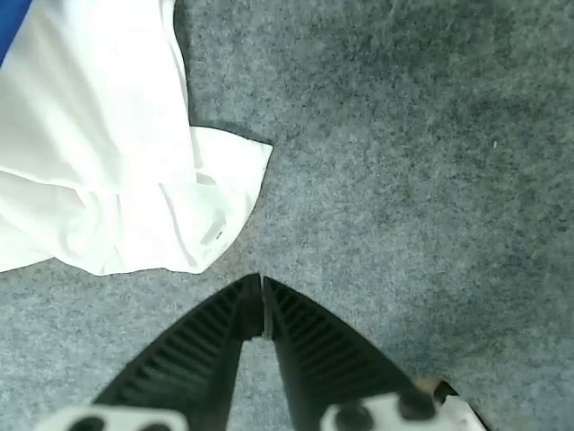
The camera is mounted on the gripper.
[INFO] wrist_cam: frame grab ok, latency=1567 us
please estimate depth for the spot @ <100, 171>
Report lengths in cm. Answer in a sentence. It's 18.4 centimetres away.
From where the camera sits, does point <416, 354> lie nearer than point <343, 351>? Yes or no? no
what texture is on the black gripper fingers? ridges running across them
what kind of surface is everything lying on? grey felt-like fabric
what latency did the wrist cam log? 1567 us
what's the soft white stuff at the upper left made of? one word fabric
